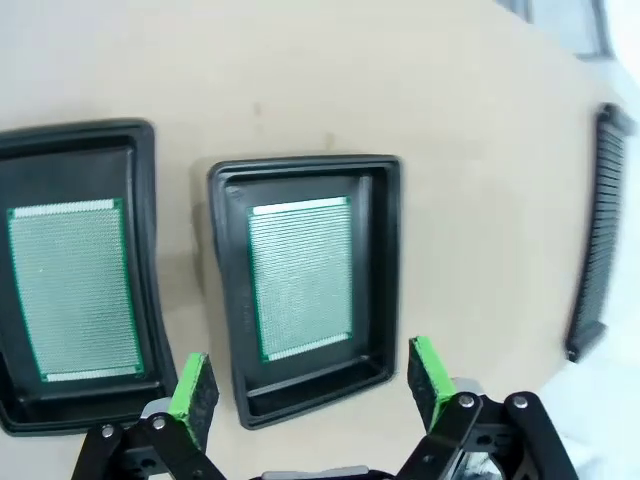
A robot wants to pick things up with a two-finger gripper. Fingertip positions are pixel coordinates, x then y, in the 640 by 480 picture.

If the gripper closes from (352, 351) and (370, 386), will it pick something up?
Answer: Yes

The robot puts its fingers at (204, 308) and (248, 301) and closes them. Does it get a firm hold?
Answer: Yes

